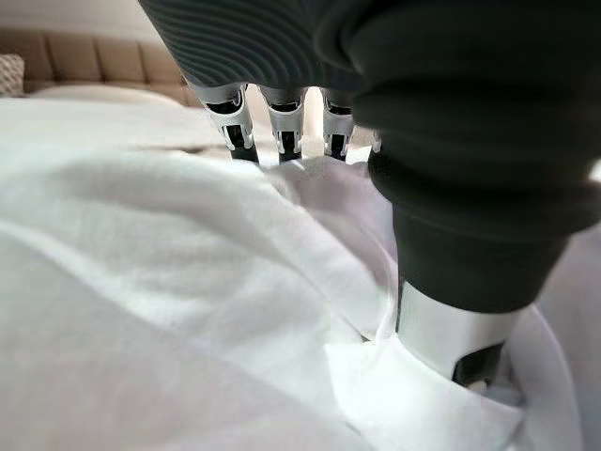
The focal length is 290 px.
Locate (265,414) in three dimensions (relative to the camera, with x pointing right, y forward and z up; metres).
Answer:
(-0.010, 0.073, -0.044)

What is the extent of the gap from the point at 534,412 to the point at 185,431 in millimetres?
110

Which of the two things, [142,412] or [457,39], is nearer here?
[457,39]

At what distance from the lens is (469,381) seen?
0.071m

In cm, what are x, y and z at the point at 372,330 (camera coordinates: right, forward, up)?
(2.0, 8.6, -2.6)

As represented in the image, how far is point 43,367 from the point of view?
7.1cm

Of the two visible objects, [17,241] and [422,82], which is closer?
[422,82]

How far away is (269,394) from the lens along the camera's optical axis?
76mm

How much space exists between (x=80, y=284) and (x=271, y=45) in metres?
0.083

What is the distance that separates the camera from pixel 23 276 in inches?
3.25

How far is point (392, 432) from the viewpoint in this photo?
7.4 centimetres

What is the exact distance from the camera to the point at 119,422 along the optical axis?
0.060 meters

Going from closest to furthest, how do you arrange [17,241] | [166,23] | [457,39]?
[457,39] → [166,23] → [17,241]

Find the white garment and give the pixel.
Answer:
(188,301)

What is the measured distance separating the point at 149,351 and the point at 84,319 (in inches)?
0.82

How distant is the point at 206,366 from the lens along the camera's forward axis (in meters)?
0.078

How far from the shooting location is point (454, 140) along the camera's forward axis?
43 mm

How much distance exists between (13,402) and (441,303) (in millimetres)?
106
